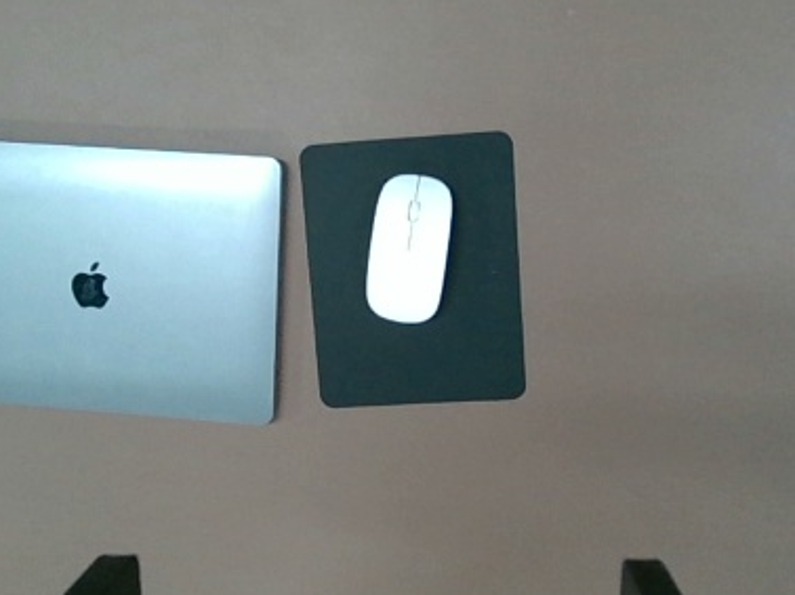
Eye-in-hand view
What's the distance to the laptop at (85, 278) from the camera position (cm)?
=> It's 64.3 centimetres away.
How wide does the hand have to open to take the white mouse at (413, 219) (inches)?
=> It measures about 2.2 inches.
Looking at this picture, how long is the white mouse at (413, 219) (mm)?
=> That's around 113 millimetres.
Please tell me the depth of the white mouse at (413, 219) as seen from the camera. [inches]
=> It's 24.0 inches away.
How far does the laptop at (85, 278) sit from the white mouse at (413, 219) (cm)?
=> My estimate is 26.6 centimetres.
